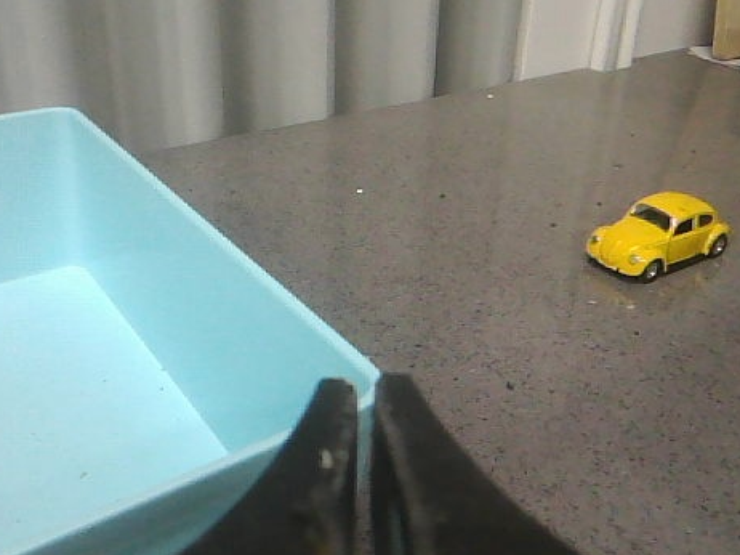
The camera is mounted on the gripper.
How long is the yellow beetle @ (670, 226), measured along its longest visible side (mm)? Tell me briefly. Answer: The length of the yellow beetle @ (670, 226) is about 89 mm.
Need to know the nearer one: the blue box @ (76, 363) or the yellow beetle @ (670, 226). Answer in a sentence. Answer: Between the blue box @ (76, 363) and the yellow beetle @ (670, 226), the one more in the foreground is the blue box.
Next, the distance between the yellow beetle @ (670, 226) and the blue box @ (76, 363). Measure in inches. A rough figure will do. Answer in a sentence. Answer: Measured point to point, the yellow beetle @ (670, 226) and the blue box @ (76, 363) are 15 in apart.
